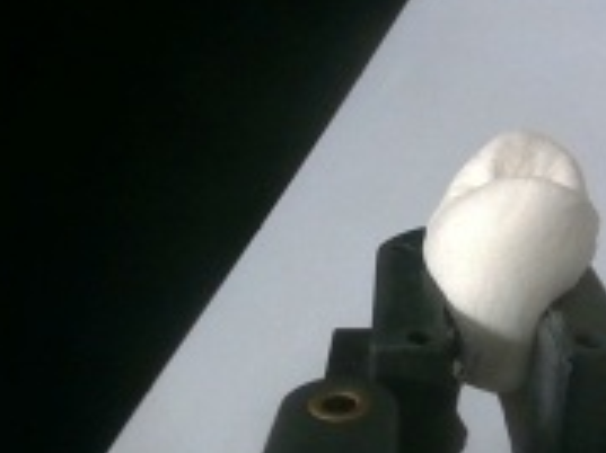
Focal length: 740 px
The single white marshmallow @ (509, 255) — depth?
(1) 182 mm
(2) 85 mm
(2)
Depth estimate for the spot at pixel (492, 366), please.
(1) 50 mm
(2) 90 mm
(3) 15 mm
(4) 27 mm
(2)
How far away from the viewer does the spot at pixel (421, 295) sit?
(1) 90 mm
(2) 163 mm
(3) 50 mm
(1)
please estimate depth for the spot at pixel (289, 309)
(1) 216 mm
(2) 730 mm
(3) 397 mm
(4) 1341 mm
(3)
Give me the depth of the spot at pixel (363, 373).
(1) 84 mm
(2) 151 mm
(1)
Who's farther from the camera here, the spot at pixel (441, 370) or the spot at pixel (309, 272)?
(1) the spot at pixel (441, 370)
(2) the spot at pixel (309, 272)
(2)
